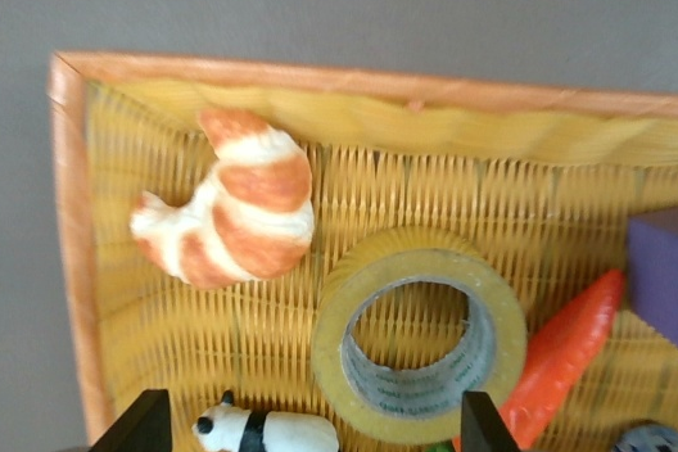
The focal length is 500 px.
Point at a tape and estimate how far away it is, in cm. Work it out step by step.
Pixel: (410, 406)
Opposite edges: (325, 395), (498, 276)
Span in the image = √((498 − 325)² + (395 − 276)²) = 210 px
True span ≈ 11.1 cm
Depth = focal length × true span / span in the image = 500 × 11.1 / 210 = 26.4 cm
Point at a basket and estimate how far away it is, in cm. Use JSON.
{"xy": [536, 172], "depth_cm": 28.2}
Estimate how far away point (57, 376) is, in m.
0.33
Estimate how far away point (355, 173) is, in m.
0.29
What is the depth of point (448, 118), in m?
0.23
